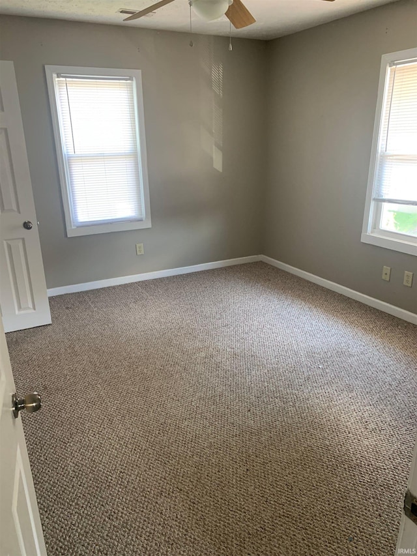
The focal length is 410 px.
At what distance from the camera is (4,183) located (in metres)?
3.05

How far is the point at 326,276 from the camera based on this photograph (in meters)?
4.27

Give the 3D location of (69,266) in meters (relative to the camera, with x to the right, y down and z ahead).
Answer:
(-1.42, -0.12, 4.14)

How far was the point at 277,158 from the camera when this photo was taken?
471 cm

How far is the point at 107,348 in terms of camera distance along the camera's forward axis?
3.11 m

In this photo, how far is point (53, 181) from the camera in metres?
3.87

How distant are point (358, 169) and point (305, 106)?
0.97 m

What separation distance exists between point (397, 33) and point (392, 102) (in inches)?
19.4

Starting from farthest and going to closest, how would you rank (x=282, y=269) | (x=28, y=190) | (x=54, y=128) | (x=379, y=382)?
1. (x=282, y=269)
2. (x=54, y=128)
3. (x=28, y=190)
4. (x=379, y=382)

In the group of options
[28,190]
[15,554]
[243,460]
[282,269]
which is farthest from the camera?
[282,269]

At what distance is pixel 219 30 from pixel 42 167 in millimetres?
2194

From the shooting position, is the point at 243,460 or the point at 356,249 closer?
the point at 243,460

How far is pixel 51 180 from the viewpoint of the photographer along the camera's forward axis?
3.86 m

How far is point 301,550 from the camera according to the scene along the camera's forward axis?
158 centimetres

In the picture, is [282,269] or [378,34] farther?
[282,269]

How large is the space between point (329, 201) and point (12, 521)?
3827mm

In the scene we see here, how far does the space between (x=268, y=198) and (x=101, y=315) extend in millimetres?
2488

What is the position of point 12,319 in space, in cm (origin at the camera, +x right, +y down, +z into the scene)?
(-161, 34, 333)

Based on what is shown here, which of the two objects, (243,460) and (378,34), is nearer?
(243,460)

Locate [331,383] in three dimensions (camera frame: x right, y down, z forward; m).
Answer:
(0.80, 0.68, 2.63)

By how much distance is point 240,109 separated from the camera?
4598 mm

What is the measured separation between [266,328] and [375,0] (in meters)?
2.66

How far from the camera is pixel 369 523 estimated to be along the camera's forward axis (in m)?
1.68
